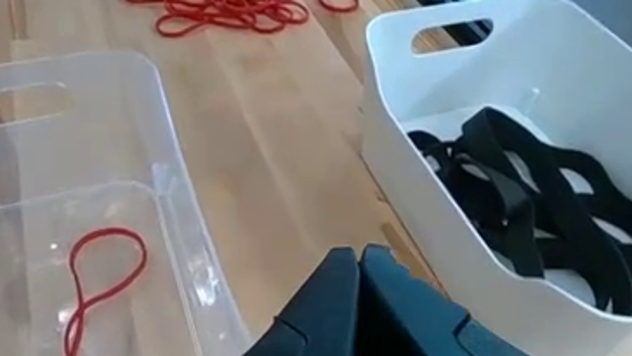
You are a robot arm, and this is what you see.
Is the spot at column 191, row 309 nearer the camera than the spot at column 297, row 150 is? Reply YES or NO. YES.
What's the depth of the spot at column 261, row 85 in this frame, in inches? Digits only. 15.1
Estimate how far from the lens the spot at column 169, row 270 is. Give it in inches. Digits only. 11.0
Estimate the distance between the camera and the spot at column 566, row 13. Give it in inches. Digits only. 13.1
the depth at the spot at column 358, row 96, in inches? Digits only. 15.2
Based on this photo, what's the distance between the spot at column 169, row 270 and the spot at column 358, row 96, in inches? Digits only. 7.1
